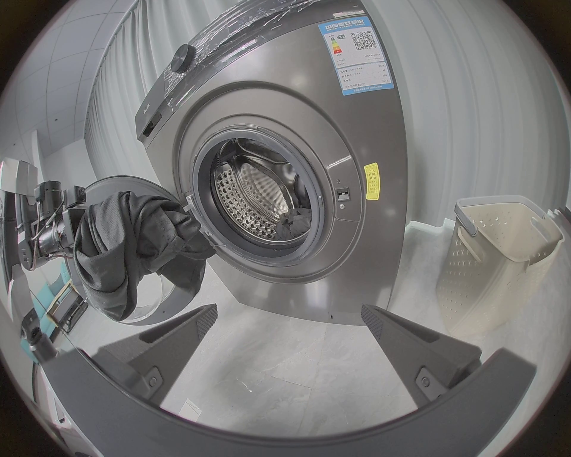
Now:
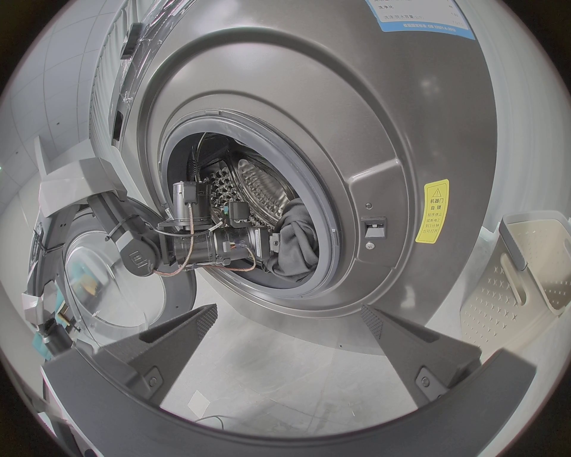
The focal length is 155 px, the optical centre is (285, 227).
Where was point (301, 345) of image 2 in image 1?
[296, 324]
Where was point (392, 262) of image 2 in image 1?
[357, 217]
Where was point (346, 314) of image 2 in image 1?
[333, 272]
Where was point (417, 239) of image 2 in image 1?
[367, 197]
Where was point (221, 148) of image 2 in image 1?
[229, 153]
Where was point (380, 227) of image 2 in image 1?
[346, 194]
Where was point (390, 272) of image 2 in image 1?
[357, 225]
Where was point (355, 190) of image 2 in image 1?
[330, 173]
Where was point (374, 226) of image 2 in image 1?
[342, 193]
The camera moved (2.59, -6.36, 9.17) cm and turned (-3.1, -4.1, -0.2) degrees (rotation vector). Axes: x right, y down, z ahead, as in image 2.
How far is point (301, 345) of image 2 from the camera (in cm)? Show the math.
Match in image 1: (296, 324)
Lens distortion: too large to triangulate
Estimated depth ≈ 44.4 cm
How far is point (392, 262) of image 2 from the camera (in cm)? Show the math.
Match in image 1: (357, 217)
Lens distortion: too large to triangulate
Estimated depth ≈ 13.3 cm
